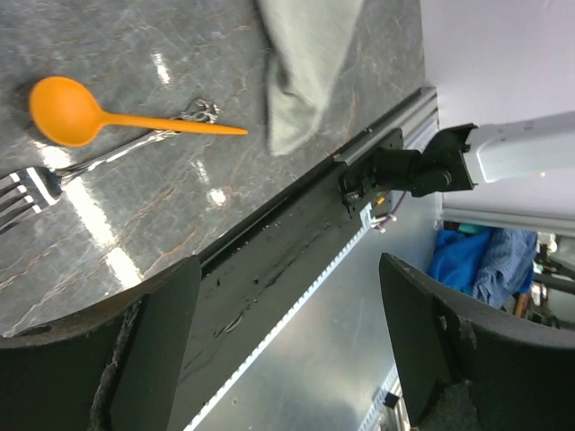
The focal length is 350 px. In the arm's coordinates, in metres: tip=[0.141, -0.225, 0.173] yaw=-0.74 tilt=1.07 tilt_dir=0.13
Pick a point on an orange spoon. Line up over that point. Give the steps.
Orange spoon: pixel (68, 116)
Going straight down, the gripper lands at: (116, 222)
Error right in the picture ~ -0.030 m
Error up in the picture ~ 0.071 m
Picture right, in the arm's axes = (cos(yaw), sin(yaw)) = (cos(-0.74), sin(-0.74)) = (0.738, -0.674)
Picture up, in the arm's axes = (-sin(yaw), cos(yaw)) = (0.674, 0.738)
Move = error right * picture right + error up * picture up = -0.030 * (0.738, -0.674) + 0.071 * (0.674, 0.738) = (0.026, 0.073) m
New position = tip + move = (0.141, -0.225) + (0.026, 0.073) = (0.167, -0.152) m
Distance to move = sqrt(0.026**2 + 0.073**2) = 0.077 m
Lined up to begin with (within 0.02 m)? 0.077 >= 0.02, so no
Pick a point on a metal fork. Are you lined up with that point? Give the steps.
Metal fork: pixel (30, 189)
Going straight down, the gripper lands at: (116, 222)
Error right in the picture ~ -0.051 m
Error up in the picture ~ 0.028 m
Picture right, in the arm's axes = (cos(yaw), sin(yaw)) = (cos(-0.74), sin(-0.74)) = (0.738, -0.674)
Picture up, in the arm's axes = (-sin(yaw), cos(yaw)) = (0.674, 0.738)
Move = error right * picture right + error up * picture up = -0.051 * (0.738, -0.674) + 0.028 * (0.674, 0.738) = (-0.019, 0.055) m
New position = tip + move = (0.141, -0.225) + (-0.019, 0.055) = (0.122, -0.170) m
Distance to move = sqrt((-0.019)**2 + 0.055**2) = 0.058 m
Lined up (within 0.02 m)? 0.058 >= 0.02, so no
